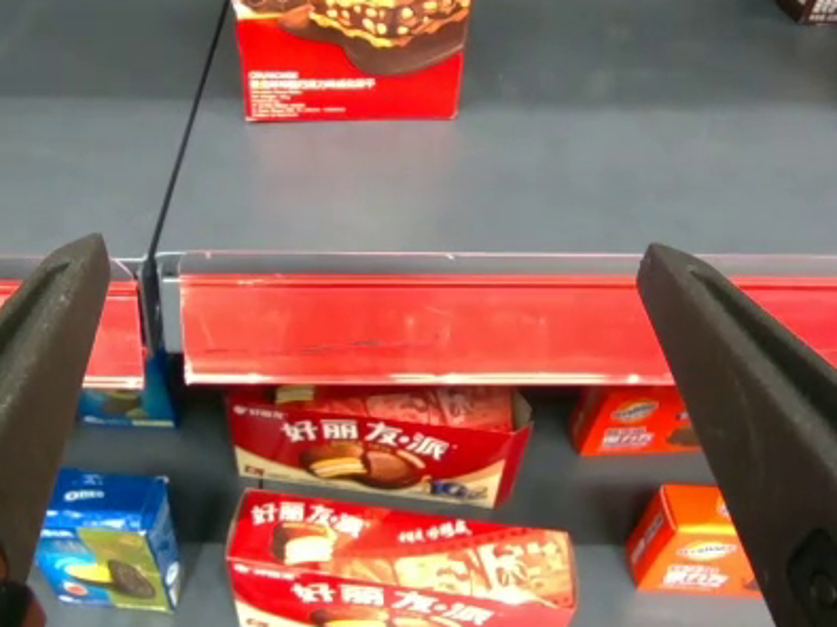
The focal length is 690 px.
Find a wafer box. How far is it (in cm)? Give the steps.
Pixel: (354, 575)
Edge pixels: (228, 556), (575, 604)
Size in pixels = sqrt((575 - 228)^2 + (604 - 556)^2) = 350 px
True size ≈ 24.5 cm
Distance = focal length * true size / size in pixels = 690 * 24.5 / 350 = 48.3 cm
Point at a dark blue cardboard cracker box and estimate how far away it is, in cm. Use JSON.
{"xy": [109, 558], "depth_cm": 51.9}
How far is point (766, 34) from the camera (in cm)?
40.6
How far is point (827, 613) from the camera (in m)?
0.07
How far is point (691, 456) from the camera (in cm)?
65.9
